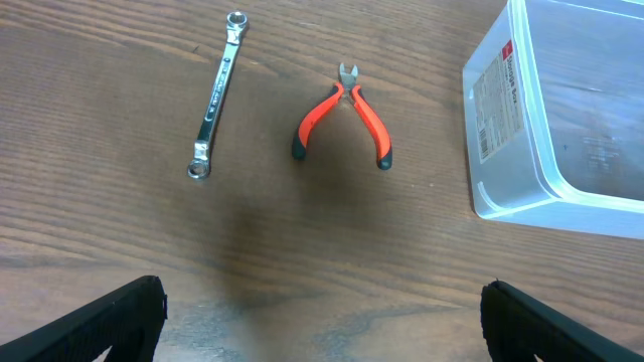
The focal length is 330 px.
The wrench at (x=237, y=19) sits 11.7 inches from the gripper's fingertips.
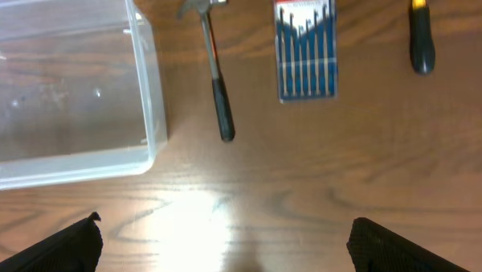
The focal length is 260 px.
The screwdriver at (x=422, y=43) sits 13.8 inches from the gripper's fingertips.
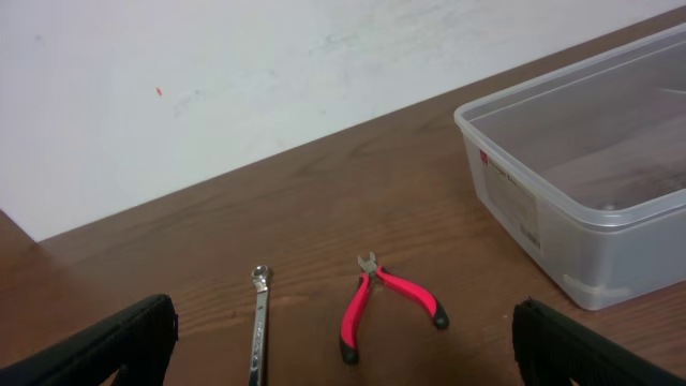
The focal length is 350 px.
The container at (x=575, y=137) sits 15.0 inches from the gripper's fingertips.
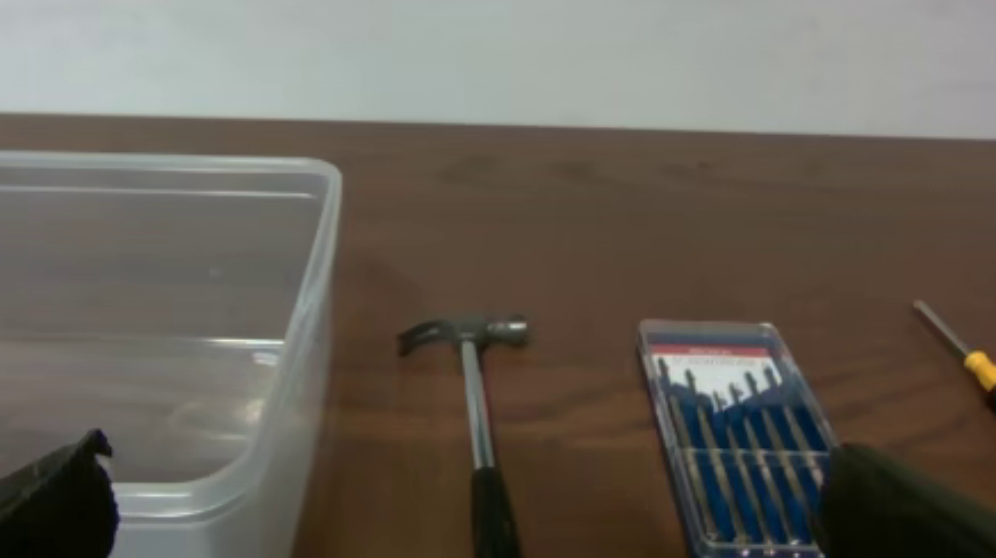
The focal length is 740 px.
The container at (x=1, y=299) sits 13.6 inches from the gripper's fingertips.
